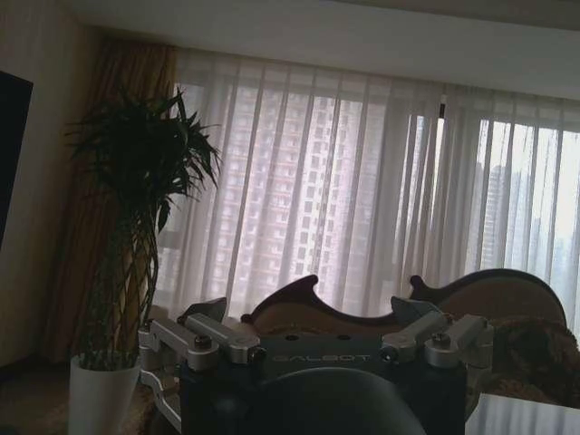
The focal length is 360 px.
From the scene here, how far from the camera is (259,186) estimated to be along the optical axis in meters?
2.51

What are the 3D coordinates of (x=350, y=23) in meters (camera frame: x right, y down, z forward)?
(0.304, -1.045, 1.867)

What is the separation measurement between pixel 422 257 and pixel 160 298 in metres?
1.84

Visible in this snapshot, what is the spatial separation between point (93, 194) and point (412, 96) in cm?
229.5

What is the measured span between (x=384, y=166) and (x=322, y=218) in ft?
1.90

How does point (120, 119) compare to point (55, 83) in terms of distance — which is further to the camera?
point (55, 83)

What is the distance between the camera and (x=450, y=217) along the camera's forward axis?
8.211ft

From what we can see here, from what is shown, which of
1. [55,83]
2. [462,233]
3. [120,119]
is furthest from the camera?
[462,233]

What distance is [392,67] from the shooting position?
2310 millimetres

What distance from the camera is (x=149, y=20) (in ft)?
6.96

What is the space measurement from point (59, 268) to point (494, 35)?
2.87m

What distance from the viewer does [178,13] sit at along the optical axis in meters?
2.00

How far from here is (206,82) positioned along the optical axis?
2.59 m

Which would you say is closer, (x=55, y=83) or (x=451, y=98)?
(x=55, y=83)

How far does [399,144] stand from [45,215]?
237.5cm

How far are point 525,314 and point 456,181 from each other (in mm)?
1058

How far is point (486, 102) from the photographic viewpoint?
8.452ft

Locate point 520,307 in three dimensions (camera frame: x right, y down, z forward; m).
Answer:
(1.148, 0.431, 1.786)

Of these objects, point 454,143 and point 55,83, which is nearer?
point 55,83

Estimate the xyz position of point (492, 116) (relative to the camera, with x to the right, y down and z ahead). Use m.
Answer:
(1.447, -0.763, 2.569)

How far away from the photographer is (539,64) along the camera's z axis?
78.82 inches

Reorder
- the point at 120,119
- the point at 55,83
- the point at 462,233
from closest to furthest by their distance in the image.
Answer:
1. the point at 120,119
2. the point at 55,83
3. the point at 462,233

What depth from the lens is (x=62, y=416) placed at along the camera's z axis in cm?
179.9
